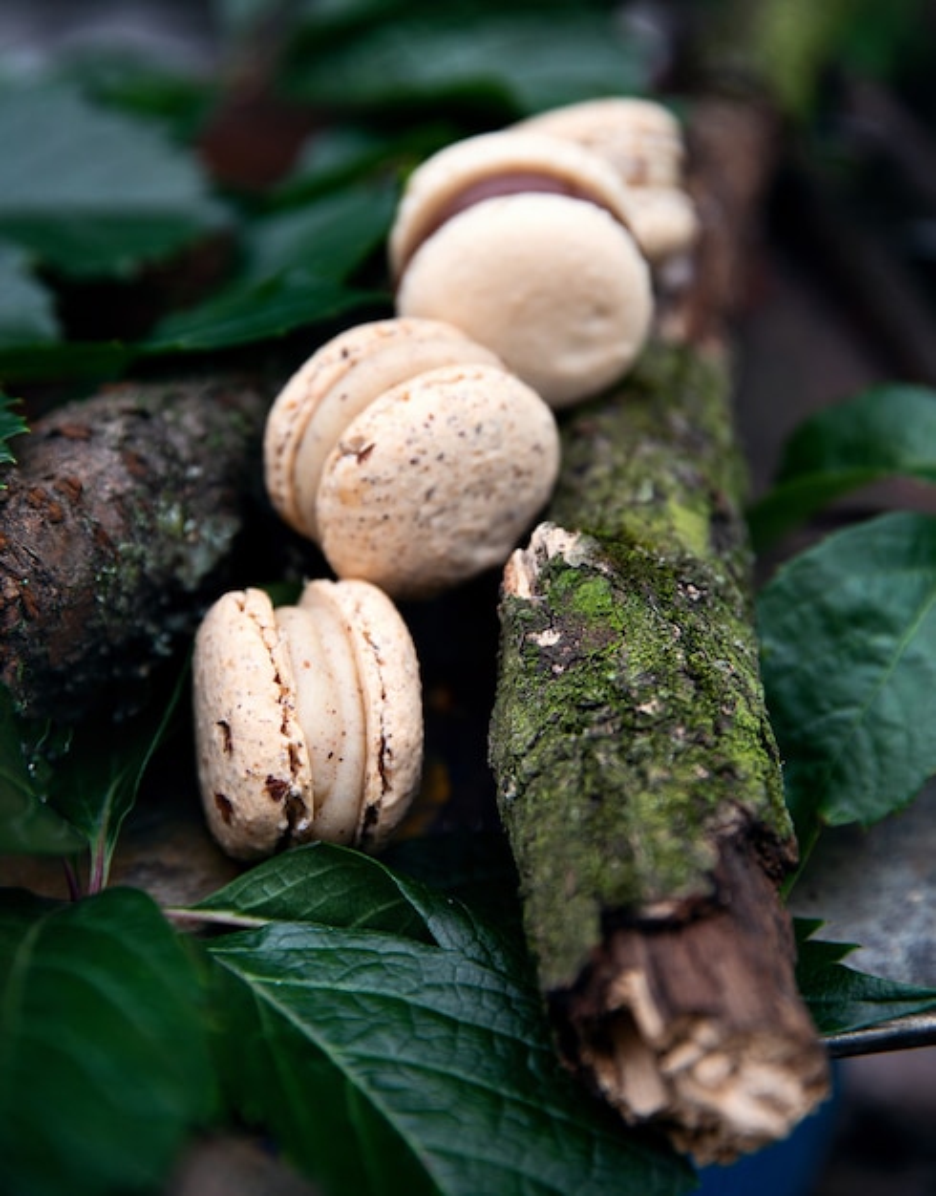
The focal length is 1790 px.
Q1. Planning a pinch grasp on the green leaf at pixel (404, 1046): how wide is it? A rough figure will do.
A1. 4 centimetres

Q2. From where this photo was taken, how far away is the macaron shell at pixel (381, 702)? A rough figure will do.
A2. 29 centimetres

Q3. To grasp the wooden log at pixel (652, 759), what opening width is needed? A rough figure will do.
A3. 4 centimetres

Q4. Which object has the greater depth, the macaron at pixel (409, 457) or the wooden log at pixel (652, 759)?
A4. the macaron

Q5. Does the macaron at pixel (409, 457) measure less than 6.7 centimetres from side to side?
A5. yes

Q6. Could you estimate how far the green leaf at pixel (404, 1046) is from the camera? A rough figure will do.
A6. 26 centimetres

